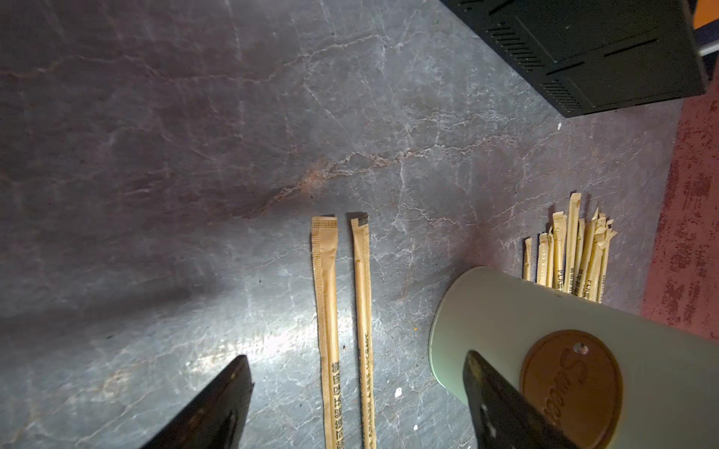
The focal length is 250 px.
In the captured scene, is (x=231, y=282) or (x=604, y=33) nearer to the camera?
(x=231, y=282)

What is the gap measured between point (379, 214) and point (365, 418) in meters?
0.131

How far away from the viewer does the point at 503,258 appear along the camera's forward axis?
0.239 m

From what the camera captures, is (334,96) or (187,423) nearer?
(187,423)

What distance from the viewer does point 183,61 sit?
10.3cm

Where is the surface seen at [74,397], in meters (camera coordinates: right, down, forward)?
(-0.111, 0.064, 0.099)

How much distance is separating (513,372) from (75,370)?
0.209m

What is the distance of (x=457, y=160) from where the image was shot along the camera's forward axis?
19.1cm

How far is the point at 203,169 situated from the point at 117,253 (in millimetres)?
45

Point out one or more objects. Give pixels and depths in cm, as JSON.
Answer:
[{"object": "container", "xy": [525, 311], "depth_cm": 16.2}]

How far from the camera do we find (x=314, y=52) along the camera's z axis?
0.128 meters

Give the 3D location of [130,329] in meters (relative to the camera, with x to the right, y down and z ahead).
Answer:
(-0.095, 0.042, 0.105)

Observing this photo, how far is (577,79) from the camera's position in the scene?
20.3cm

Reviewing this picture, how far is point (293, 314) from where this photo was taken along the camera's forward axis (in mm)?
141

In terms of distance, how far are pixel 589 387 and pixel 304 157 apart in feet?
0.578

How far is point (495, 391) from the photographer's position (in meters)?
0.074

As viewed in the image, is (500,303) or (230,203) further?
(500,303)

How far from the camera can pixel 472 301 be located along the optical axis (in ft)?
0.614
